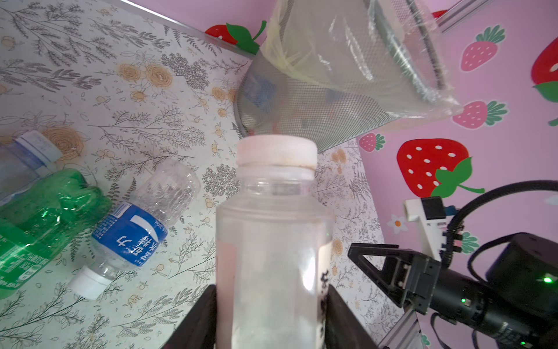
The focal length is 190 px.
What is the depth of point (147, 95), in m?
0.318
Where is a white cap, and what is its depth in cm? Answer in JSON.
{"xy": [88, 284], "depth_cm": 19.4}
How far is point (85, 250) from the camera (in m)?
0.233
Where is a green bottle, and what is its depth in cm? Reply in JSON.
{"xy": [61, 207], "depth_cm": 19.2}
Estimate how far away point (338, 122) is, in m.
0.304
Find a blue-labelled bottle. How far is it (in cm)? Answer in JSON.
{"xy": [128, 235], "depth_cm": 21.0}
